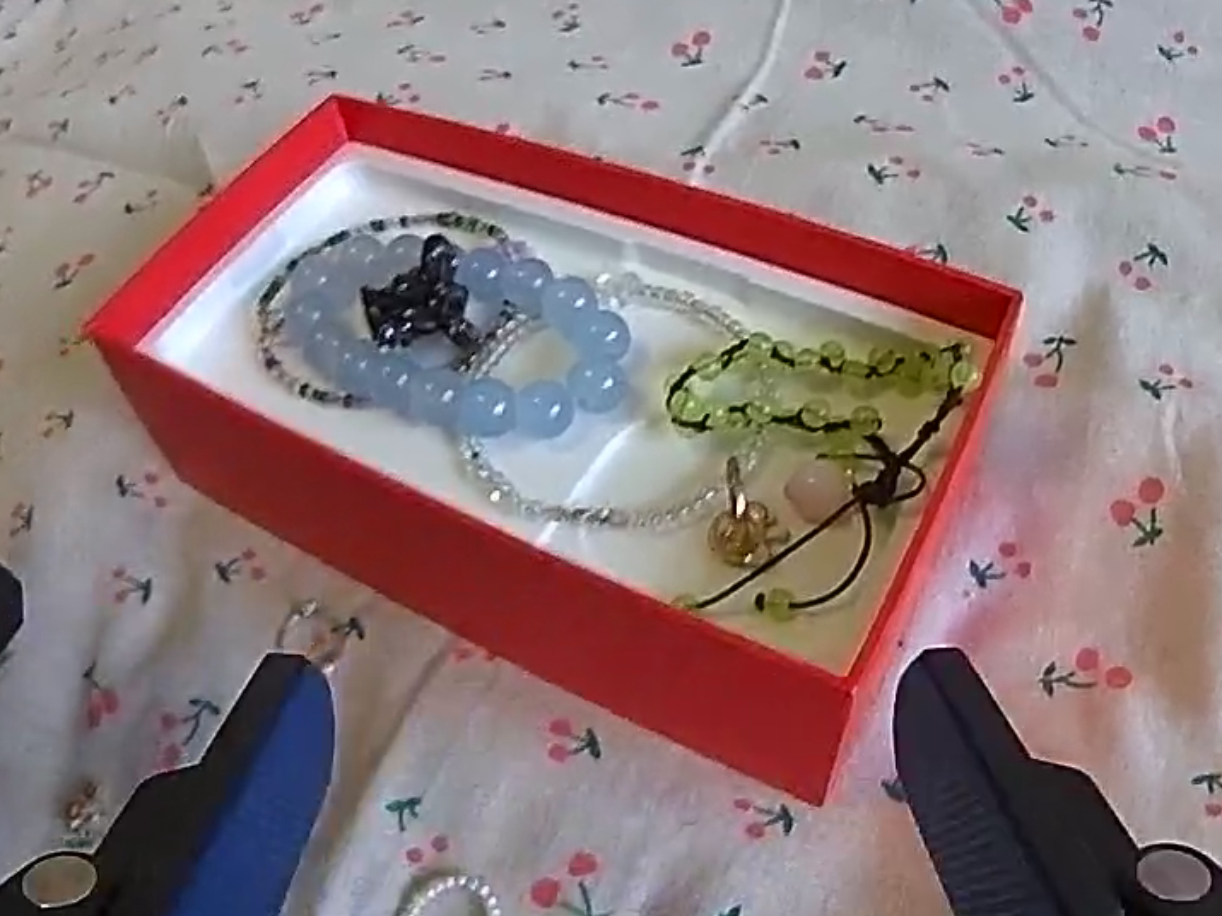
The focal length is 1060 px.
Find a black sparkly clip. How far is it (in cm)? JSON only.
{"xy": [426, 303], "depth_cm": 21.6}
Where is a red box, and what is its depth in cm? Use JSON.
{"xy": [730, 696], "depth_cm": 16.8}
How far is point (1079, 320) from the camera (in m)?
0.246
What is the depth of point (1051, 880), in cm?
7.2
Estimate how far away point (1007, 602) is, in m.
0.210
